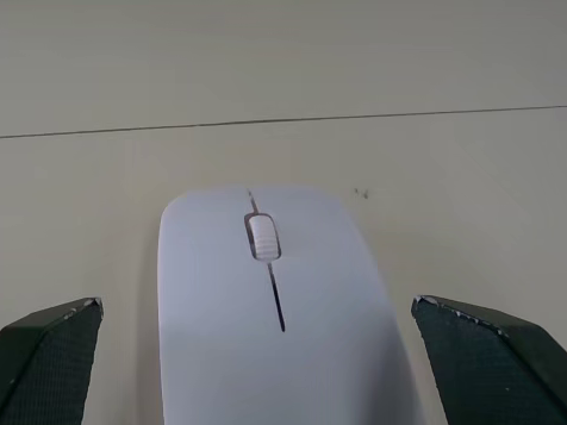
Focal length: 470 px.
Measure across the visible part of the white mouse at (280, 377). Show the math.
Physical span ≈ 5.4 cm
Opposite edges: (162, 389), (408, 366)
Span in pixels = √((408 − 162)² + (389 − 366)²) = 247 px
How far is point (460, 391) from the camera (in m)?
0.081
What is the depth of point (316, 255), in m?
0.121
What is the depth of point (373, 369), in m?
0.099
